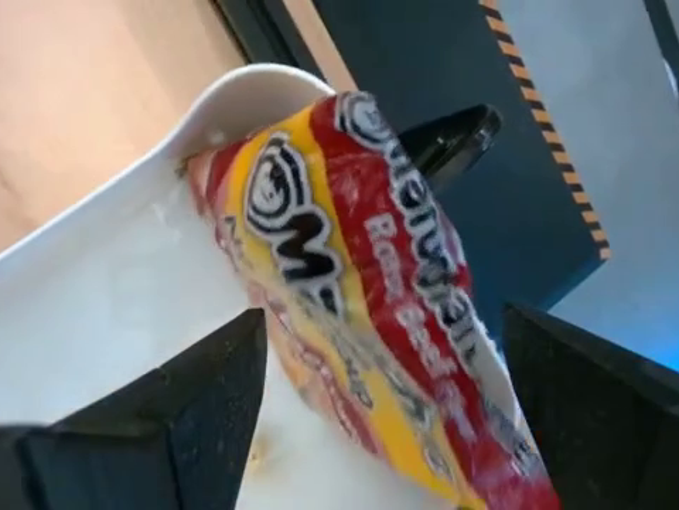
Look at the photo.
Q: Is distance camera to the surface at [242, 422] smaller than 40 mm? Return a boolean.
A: false
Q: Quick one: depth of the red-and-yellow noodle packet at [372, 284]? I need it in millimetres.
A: 92 mm
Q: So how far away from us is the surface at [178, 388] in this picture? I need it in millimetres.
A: 66 mm
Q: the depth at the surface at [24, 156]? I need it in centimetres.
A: 16.4 cm
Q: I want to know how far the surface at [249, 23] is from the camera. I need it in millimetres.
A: 170 mm
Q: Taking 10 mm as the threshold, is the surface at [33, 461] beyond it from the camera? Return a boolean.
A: true
